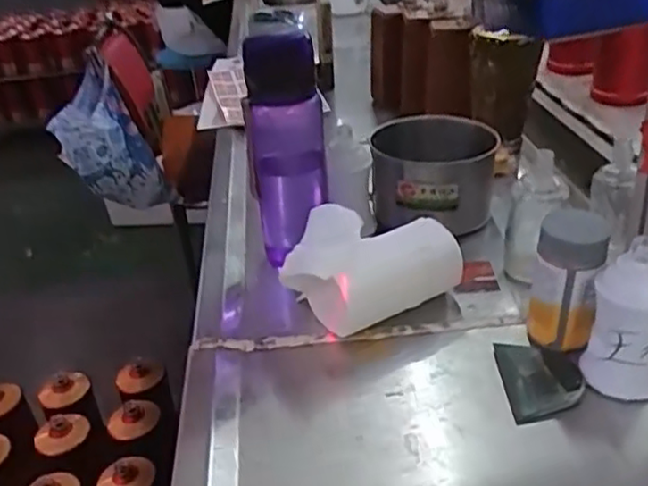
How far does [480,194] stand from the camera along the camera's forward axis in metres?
0.804

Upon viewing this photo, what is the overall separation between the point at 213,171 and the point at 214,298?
542 mm

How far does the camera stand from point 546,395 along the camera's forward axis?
1.652 feet

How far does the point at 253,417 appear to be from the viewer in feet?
1.770

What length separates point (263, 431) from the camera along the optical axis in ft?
1.717

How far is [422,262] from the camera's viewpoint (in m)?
0.616

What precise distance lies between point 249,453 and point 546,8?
0.356m

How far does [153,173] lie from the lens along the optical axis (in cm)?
139.5

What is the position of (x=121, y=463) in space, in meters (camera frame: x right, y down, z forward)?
(-0.302, 0.328, 1.018)

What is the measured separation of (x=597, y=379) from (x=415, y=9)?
2.331ft

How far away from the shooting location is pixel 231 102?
1078 mm

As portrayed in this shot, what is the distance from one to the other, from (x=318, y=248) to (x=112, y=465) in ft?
1.994

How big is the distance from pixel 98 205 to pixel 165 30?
26.65 inches

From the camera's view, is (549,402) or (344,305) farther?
(344,305)

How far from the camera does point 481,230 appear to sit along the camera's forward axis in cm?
74.5

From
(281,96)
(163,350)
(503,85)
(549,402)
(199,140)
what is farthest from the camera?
(163,350)

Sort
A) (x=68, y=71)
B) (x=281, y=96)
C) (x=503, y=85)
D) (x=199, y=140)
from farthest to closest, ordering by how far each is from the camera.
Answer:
(x=68, y=71)
(x=199, y=140)
(x=503, y=85)
(x=281, y=96)

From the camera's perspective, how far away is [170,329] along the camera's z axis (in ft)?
6.120

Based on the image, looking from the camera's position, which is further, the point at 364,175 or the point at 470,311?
the point at 364,175

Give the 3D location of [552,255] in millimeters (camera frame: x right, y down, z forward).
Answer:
(175, 10, 524)

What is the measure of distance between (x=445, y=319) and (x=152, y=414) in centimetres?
67.7

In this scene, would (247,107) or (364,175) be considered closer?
(247,107)

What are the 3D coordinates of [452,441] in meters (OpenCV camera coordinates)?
(0.091, 0.140, 0.480)
